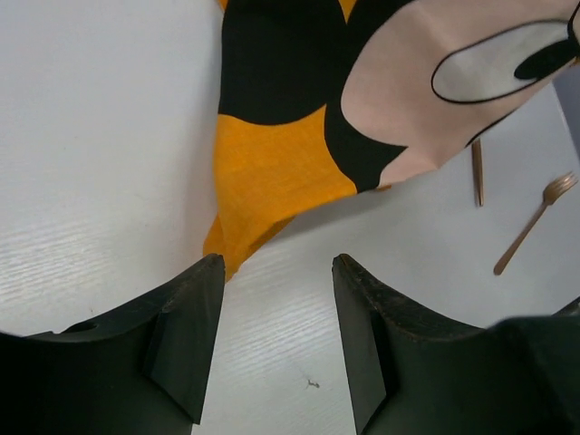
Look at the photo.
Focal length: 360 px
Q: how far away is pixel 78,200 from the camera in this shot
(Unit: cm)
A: 25.1 cm.
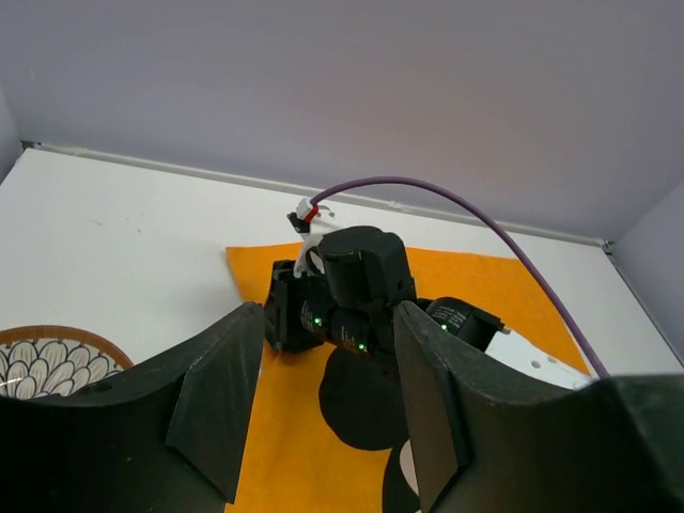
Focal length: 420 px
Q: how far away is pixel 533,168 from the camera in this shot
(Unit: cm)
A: 77.1 cm.
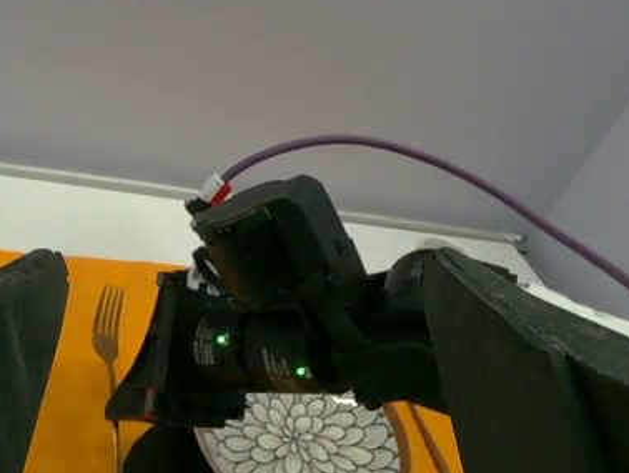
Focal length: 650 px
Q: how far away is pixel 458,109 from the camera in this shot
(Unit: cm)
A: 89.6 cm.
